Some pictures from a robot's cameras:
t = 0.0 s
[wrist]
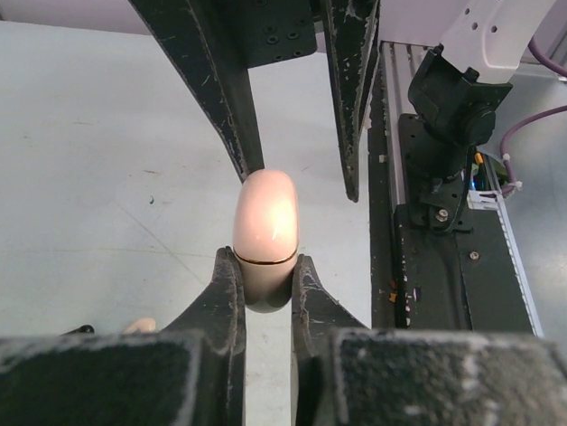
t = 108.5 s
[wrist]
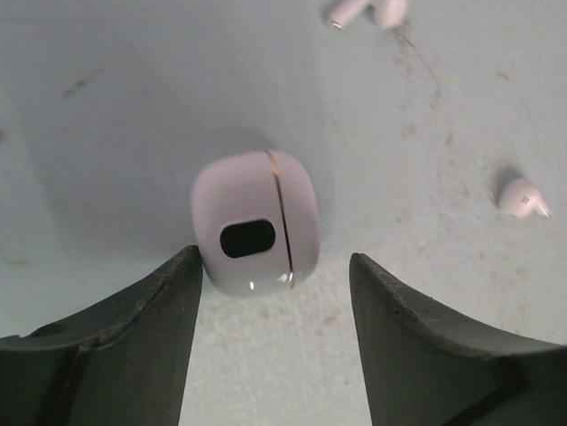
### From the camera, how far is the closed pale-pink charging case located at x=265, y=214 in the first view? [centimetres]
Roughly 12.6 cm.

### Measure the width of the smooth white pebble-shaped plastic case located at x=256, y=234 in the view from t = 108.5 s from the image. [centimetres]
Roughly 4.3 cm.

